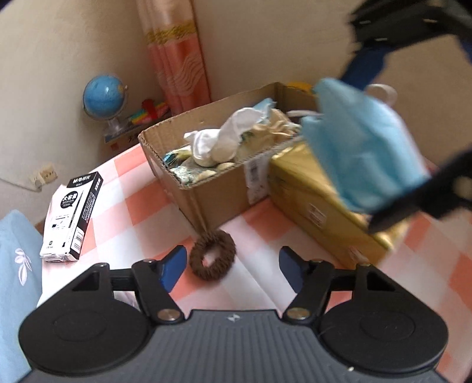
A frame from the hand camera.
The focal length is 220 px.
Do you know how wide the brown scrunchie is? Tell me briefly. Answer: Looks like 1.5 in.
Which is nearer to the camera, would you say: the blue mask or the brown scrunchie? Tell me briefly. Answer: The blue mask is in front.
